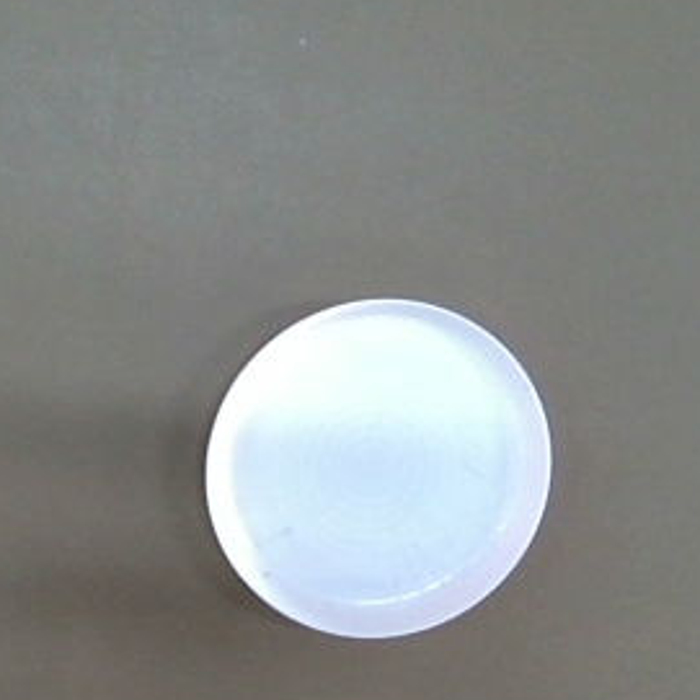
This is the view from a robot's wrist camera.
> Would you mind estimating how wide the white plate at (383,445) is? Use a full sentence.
Measured across, the white plate at (383,445) comes to 18.4cm.
